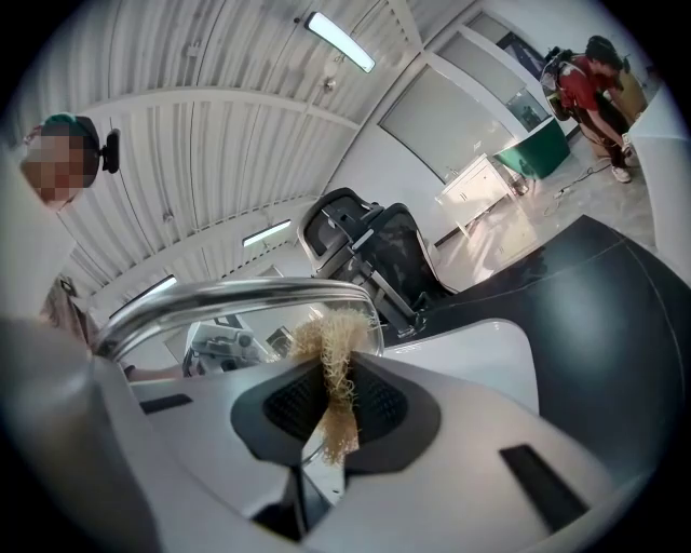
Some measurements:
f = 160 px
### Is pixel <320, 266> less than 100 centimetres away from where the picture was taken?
Yep.

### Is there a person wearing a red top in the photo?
Yes, a person in a red top is bending over at the upper right.

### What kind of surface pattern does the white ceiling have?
The ceiling has a ridged, corrugated pattern of parallel lines.

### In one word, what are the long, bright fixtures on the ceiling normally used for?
Lighting

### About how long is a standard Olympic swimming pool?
50 metres

